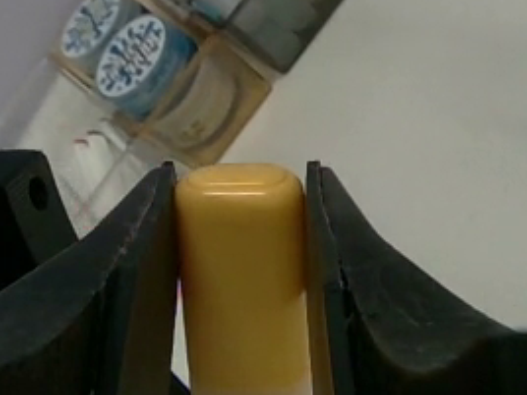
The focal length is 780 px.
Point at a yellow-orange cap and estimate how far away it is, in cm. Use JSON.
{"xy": [238, 211], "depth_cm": 13.7}
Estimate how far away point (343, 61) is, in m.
0.471
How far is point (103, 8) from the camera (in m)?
0.537
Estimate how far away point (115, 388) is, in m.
0.081
